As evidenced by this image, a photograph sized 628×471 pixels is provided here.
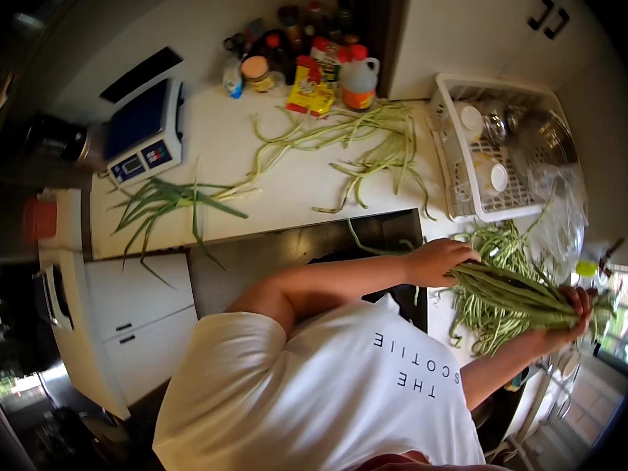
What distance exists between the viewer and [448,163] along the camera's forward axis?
52.8 centimetres

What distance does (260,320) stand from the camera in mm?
249

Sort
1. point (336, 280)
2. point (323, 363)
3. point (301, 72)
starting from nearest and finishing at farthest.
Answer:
point (323, 363), point (336, 280), point (301, 72)

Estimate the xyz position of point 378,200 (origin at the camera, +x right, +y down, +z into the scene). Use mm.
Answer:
(162, -86, 583)

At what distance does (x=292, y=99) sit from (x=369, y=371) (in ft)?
2.14

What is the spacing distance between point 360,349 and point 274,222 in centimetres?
44.5

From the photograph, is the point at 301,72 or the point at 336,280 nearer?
the point at 336,280

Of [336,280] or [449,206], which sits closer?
[336,280]

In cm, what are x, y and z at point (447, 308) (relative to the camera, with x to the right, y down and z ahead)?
(36.3, 19.6, 55.5)

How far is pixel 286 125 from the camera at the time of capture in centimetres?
61.1

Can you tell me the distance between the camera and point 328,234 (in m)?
1.37

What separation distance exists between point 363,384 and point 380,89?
2.051 ft

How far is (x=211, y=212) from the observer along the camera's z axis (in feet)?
2.10

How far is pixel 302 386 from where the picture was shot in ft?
0.56

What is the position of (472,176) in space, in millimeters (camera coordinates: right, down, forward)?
(330, -118, 405)

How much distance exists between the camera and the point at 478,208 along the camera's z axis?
405 millimetres

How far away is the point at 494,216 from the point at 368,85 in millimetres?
404

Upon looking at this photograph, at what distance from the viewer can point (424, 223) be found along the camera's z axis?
1.833ft

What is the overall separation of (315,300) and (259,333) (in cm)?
14.2

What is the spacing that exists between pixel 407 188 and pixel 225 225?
491 mm

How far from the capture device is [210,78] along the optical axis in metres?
0.62

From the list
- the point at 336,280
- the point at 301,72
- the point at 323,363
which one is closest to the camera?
the point at 323,363
